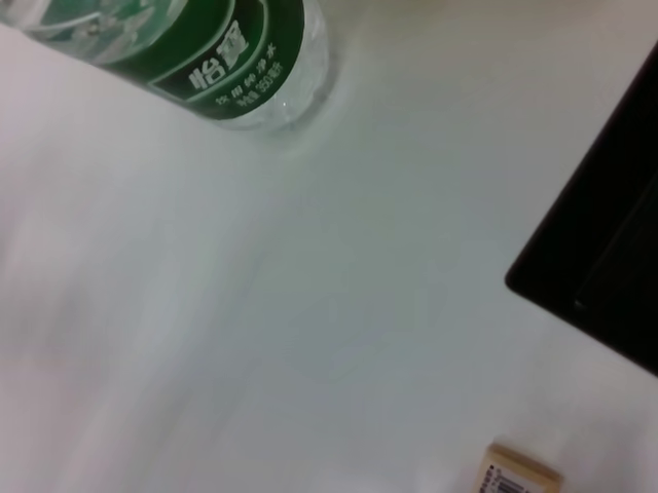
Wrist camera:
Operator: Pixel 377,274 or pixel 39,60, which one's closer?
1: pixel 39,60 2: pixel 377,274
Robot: 2
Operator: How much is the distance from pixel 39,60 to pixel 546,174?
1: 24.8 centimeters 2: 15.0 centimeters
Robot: 1
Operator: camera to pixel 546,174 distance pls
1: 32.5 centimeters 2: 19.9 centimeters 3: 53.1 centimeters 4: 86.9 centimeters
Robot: 2
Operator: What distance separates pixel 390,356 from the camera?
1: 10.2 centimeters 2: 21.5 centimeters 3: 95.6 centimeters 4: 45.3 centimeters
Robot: 2
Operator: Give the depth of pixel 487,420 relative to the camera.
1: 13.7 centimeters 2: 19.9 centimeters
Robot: 2
